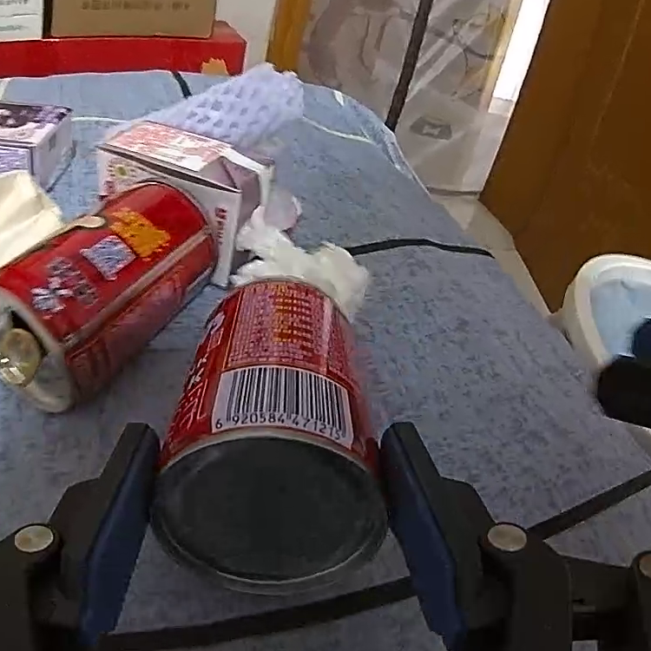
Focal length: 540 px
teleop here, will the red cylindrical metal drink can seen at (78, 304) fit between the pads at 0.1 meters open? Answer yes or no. yes
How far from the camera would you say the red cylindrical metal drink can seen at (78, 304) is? Roughly 15.0 centimeters.
